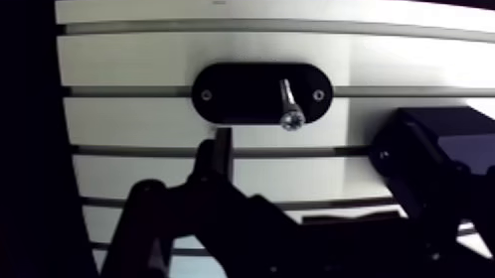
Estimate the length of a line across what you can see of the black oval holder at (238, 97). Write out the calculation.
True span ≈ 10.4 cm
Edge pixels: (191, 93), (332, 93)
Span in the image = 332 - 191 = 141 px
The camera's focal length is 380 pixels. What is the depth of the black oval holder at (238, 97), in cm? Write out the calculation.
Distance from the camera = focal length * true span / span in the image = 380 * 10.4 / 141 = 28.0 cm
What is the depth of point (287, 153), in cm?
30.7
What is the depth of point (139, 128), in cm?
29.2
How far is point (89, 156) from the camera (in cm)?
29.8
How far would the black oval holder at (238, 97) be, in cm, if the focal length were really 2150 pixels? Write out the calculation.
Distance from the camera = focal length * true span / span in the image = 2150 * 10.4 / 141 = 158.6 cm
